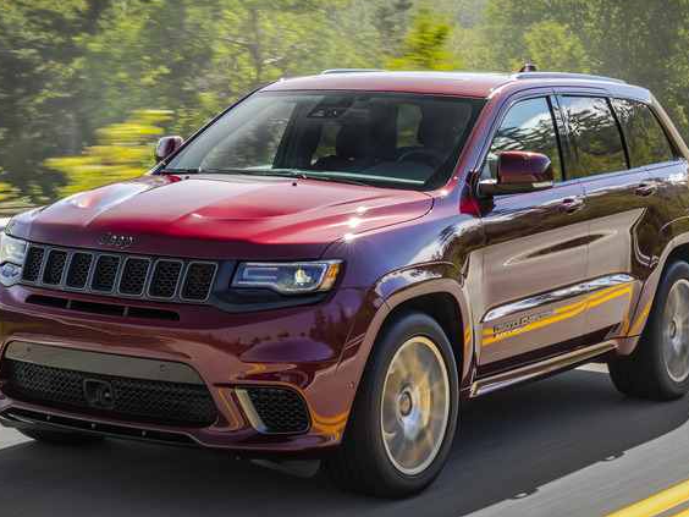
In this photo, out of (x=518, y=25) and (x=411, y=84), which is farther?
(x=518, y=25)

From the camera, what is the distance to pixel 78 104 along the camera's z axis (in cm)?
3718

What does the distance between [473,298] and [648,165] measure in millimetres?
2199

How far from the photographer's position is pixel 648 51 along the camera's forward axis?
213 ft

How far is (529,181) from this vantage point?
532 cm

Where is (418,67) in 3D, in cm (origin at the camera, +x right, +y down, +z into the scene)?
(95, -245, 1587)

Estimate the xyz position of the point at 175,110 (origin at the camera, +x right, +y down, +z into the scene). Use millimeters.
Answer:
(-3929, -3433, 28635)

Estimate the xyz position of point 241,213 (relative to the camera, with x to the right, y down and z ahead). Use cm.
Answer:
(-39, -17, 466)

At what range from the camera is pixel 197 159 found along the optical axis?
603 centimetres

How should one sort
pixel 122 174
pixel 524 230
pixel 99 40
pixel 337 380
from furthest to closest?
pixel 99 40
pixel 122 174
pixel 524 230
pixel 337 380

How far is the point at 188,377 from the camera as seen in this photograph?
4.38 m

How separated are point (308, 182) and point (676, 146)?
2.97 m

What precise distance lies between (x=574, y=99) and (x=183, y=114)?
74.1ft

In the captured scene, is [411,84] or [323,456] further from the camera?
[411,84]

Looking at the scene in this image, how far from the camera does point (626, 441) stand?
235 inches

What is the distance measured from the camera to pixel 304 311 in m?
4.35

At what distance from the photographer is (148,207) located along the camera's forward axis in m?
4.79

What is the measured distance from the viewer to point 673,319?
6971mm

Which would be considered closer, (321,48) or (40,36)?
(321,48)

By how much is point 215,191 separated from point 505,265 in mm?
1297

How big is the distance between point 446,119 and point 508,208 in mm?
538

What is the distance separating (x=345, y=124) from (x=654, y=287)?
2.07 metres

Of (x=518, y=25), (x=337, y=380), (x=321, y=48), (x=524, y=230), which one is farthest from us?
(x=518, y=25)
